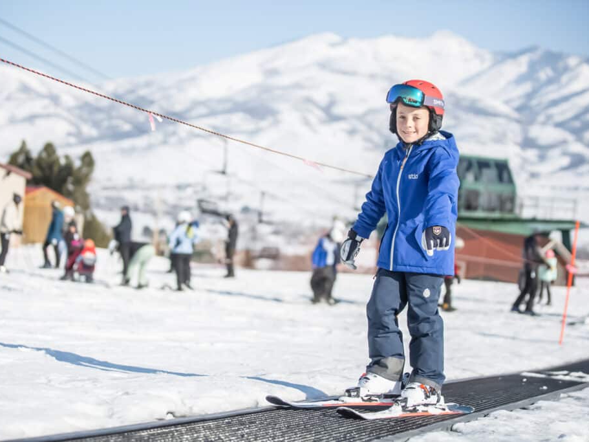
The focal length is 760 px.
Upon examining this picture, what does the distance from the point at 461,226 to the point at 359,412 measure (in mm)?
22870

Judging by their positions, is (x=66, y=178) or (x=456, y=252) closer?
(x=456, y=252)

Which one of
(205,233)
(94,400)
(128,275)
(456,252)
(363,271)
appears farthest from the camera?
(205,233)

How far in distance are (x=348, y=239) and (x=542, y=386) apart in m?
2.08

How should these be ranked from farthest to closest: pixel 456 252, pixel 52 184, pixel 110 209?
pixel 110 209, pixel 52 184, pixel 456 252

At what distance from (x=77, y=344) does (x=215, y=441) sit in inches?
133

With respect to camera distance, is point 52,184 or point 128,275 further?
point 52,184

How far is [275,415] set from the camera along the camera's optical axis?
11.9ft

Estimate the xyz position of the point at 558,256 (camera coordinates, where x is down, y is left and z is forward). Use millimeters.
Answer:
(1247, -9251, 26528)

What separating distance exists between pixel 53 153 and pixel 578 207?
173ft

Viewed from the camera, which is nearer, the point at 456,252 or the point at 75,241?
the point at 75,241

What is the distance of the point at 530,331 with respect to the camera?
36.3 ft

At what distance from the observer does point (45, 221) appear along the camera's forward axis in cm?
3390

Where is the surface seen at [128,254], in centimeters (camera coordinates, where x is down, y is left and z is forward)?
(70, 343, 1564)

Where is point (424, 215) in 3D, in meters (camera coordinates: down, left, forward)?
(-0.03, -0.68, 3.97)

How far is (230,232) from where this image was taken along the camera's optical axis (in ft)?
64.8

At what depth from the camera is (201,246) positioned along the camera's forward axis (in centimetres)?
3674

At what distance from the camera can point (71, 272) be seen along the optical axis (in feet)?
47.1

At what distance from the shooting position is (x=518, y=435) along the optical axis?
3491mm

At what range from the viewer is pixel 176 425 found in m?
3.22

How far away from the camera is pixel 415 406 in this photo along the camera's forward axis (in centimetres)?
389

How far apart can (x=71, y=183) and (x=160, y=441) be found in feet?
135

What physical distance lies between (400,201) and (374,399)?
3.52ft
